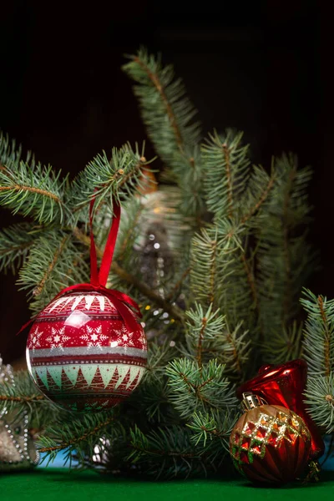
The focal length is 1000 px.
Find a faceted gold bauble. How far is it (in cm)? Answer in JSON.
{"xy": [270, 444], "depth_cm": 64.1}
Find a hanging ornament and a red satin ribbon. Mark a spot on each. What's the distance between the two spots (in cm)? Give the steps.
Hanging ornament: at (88, 341), depth ≈ 64.4 cm
Red satin ribbon: at (103, 274), depth ≈ 69.6 cm
Gap across the image ≈ 4.2 cm
Depth gap = 69.6 - 64.4 = 5.2 cm
Total distance = sqrt(gap across the image^2 + depth gap^2) = sqrt(4.2^2 + 5.2^2) = 6.7 cm
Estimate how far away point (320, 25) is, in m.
0.916
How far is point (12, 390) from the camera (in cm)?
73.8
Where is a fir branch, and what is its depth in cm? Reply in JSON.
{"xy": [282, 250], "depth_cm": 85.7}
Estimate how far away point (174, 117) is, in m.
0.879
